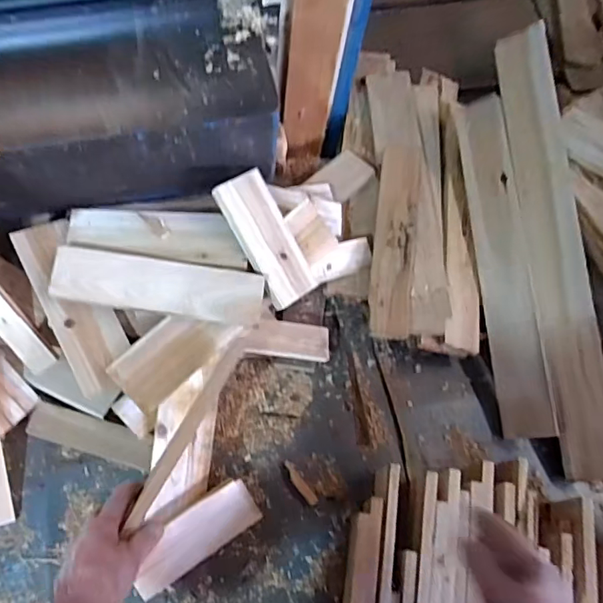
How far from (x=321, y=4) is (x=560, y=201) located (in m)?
0.431

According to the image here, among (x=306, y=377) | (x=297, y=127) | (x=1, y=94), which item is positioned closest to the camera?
(x=1, y=94)

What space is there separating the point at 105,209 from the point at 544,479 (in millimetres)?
717

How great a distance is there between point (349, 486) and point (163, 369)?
0.305 m

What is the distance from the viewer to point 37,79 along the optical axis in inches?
25.56

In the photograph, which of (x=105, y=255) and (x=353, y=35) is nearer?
(x=105, y=255)

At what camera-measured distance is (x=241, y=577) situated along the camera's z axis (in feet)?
2.059

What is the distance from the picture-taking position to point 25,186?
2.057 feet

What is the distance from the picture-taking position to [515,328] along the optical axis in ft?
2.558

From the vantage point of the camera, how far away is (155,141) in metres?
0.638

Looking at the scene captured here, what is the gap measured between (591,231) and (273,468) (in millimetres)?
556

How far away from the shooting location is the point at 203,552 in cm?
61.9

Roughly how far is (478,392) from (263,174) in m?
0.450

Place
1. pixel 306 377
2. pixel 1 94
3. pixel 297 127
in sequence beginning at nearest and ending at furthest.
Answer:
1. pixel 1 94
2. pixel 306 377
3. pixel 297 127

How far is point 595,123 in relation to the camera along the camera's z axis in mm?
852

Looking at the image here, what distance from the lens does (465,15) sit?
1.939m

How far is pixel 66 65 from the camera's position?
0.666 metres

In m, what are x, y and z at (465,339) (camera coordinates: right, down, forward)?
(0.236, 0.060, 0.777)

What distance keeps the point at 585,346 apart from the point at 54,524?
0.763 meters

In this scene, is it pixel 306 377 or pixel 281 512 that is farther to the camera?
pixel 306 377

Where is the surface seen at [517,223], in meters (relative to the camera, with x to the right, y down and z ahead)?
(0.317, -0.110, 0.827)

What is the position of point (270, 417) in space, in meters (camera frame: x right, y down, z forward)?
(-0.047, 0.172, 0.734)
